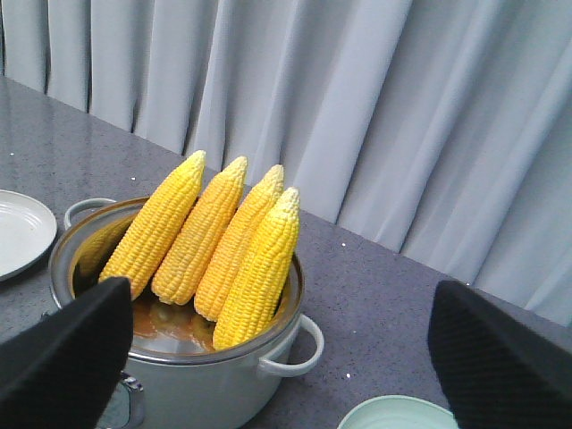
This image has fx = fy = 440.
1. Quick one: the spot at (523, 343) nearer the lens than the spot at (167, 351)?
Yes.
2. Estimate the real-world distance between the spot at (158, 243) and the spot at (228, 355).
16.4 centimeters.
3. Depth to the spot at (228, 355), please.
35.1 centimeters.
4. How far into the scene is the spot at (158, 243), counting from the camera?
46.6 centimeters.
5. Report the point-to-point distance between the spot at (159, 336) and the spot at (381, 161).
45.7 centimeters.
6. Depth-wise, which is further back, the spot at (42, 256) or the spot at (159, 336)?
The spot at (42, 256).
